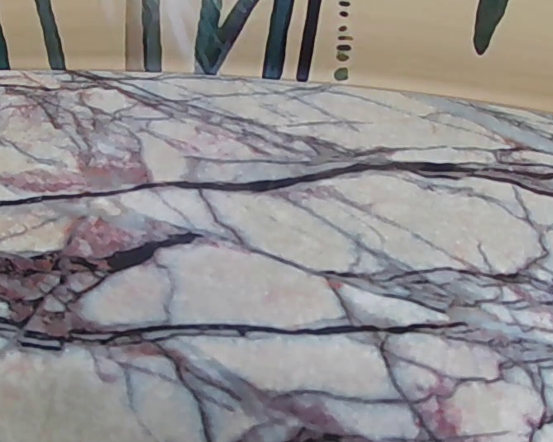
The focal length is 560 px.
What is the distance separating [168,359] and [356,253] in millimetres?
115

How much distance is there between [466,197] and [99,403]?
25.0cm

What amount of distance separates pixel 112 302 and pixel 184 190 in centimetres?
8.7

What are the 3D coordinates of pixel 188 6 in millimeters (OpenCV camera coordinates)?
(-68, -166, 401)

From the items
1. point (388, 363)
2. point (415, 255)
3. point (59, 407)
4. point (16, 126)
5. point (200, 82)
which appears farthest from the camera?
point (200, 82)

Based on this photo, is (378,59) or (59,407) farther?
(378,59)

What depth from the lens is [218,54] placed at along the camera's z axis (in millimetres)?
431

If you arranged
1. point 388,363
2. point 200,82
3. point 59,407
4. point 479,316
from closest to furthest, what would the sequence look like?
1. point 59,407
2. point 388,363
3. point 479,316
4. point 200,82

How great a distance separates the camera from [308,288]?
0.264 meters

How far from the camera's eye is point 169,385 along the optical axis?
21.4cm

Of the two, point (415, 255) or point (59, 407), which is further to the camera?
point (415, 255)

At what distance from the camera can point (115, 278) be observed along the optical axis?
0.825 feet

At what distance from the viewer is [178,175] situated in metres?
0.315

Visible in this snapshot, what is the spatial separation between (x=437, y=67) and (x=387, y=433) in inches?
13.42

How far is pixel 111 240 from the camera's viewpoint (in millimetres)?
269

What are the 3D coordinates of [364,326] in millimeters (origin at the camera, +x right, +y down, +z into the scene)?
(40, 49, 251)

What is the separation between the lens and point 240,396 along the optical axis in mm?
216

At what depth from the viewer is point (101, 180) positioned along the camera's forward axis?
0.303 m

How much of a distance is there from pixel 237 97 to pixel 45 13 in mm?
173

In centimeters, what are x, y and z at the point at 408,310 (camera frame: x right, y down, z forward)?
(6.4, 4.3, 26.2)

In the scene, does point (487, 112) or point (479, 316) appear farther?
point (487, 112)

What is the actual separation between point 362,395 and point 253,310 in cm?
6.3

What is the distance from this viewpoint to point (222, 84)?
0.399 metres
